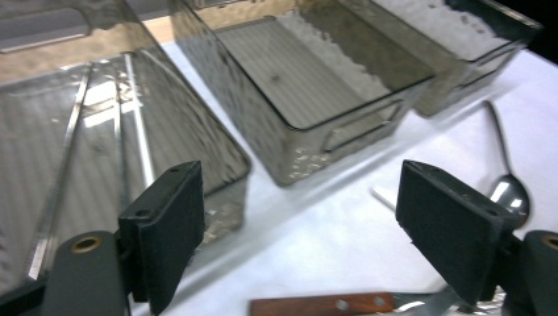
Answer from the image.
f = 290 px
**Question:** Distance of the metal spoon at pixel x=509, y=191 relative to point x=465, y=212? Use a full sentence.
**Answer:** In the real scene, point x=465, y=212 and the metal spoon at pixel x=509, y=191 are separated by 25.3 centimetres, point to point.

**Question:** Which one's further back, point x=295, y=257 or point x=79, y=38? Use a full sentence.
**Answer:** Measured from the camera, the farther of point x=295, y=257 and point x=79, y=38 is point x=79, y=38.

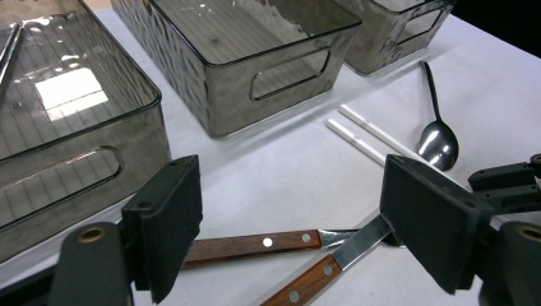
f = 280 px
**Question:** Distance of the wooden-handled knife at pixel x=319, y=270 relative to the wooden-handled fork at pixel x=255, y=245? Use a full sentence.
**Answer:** In the real scene, the wooden-handled fork at pixel x=255, y=245 and the wooden-handled knife at pixel x=319, y=270 are separated by 4.4 centimetres, point to point.

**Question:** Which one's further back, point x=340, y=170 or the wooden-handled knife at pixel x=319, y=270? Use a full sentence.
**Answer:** Measured from the camera, the farther of point x=340, y=170 and the wooden-handled knife at pixel x=319, y=270 is point x=340, y=170.

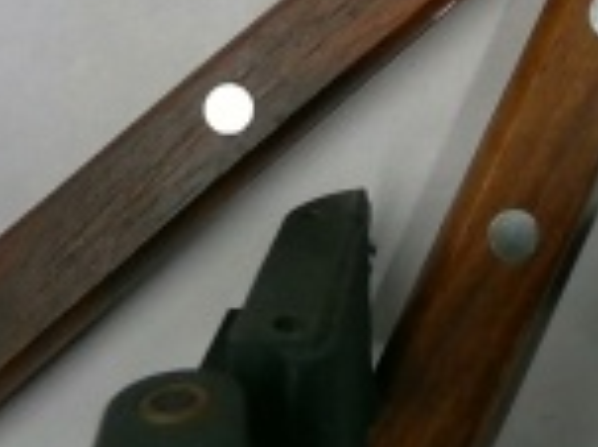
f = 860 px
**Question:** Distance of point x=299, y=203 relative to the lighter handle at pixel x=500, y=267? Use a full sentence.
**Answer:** In the real scene, the lighter handle at pixel x=500, y=267 and point x=299, y=203 are separated by 2.9 centimetres, point to point.

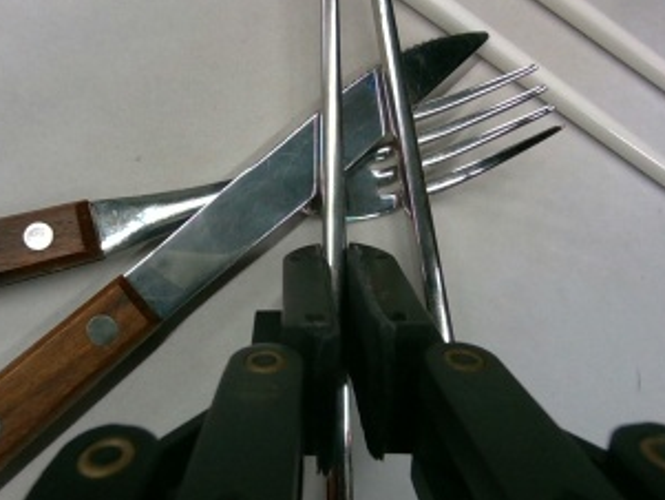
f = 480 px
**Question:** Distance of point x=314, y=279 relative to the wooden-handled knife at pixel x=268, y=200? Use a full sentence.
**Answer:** In the real scene, the wooden-handled knife at pixel x=268, y=200 and point x=314, y=279 are separated by 2.8 centimetres, point to point.

